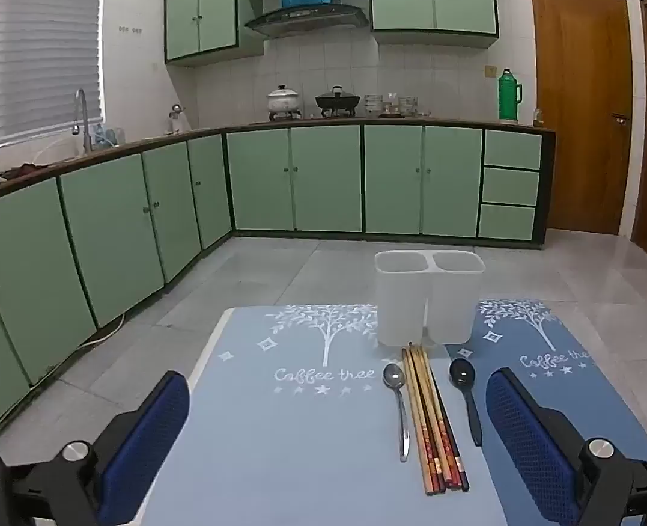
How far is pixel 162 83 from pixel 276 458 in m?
2.792

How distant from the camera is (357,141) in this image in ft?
7.030

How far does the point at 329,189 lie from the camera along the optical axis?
2.317 meters

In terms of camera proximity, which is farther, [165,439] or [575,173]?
[575,173]

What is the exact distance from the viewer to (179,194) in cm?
191.2

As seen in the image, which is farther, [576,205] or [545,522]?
[576,205]

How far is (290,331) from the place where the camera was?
0.570 metres

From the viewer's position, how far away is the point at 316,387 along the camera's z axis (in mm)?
451

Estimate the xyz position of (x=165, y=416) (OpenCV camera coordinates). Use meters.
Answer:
(-0.045, 0.044, 0.092)

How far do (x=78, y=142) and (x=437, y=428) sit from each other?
2206mm

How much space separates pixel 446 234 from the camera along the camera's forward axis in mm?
2234

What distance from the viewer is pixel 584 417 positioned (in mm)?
337

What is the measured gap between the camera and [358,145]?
84.70 inches

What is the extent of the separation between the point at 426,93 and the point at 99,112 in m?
2.218

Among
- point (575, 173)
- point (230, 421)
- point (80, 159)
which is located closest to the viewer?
point (230, 421)

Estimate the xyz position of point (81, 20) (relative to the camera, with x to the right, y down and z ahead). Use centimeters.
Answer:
(-146.3, -144.1, 148.0)

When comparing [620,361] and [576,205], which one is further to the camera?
[576,205]

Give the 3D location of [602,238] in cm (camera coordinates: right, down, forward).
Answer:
(216.2, -19.2, 225.5)

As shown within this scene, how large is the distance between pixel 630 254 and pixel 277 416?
2775 mm

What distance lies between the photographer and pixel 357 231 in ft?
7.818

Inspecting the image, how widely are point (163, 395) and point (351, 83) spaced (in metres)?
2.777

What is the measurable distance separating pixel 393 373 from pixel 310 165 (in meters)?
1.987

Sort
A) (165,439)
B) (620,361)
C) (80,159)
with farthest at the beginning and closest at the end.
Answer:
1. (80,159)
2. (620,361)
3. (165,439)
